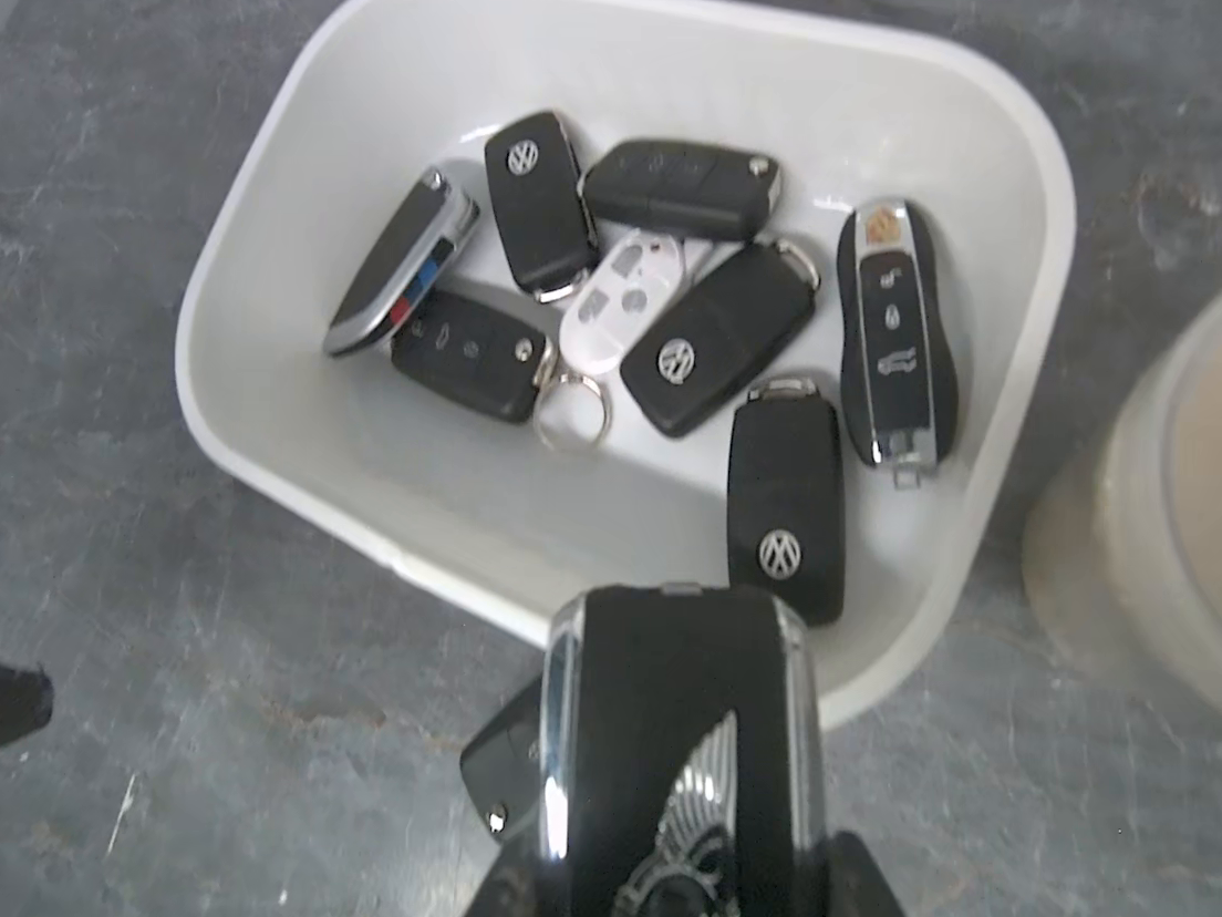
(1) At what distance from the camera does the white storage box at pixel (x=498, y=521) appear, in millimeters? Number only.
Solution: 264
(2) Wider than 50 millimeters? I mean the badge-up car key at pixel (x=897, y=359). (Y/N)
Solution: N
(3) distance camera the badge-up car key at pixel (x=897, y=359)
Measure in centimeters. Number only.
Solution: 21.4
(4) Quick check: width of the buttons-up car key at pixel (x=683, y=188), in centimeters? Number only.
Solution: 3.2
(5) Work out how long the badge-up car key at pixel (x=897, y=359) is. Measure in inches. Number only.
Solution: 3.2
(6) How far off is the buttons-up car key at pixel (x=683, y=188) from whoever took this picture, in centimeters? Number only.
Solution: 24.3
